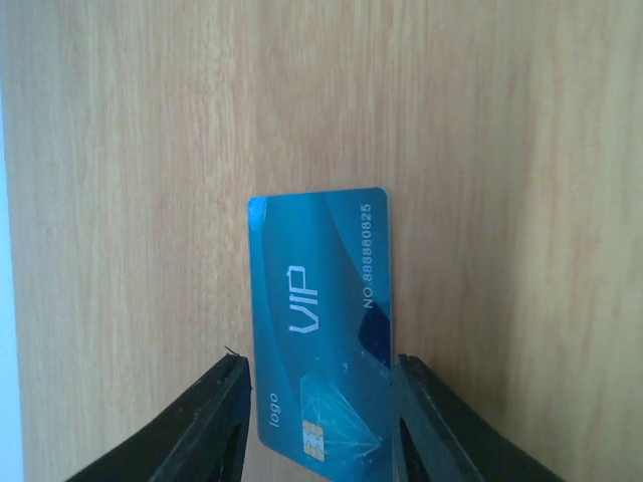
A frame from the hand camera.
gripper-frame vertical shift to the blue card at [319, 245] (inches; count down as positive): -0.8
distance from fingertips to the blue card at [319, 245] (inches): 1.4
